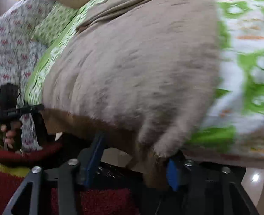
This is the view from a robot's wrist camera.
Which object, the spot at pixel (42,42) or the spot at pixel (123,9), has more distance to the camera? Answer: spot at pixel (42,42)
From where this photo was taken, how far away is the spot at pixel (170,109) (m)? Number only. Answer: 0.092
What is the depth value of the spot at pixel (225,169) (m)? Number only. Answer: 0.060
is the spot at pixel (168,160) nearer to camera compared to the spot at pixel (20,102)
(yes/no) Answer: Yes
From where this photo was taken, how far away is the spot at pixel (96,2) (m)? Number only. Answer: 0.505
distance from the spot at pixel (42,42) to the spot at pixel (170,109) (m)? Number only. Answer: 0.940
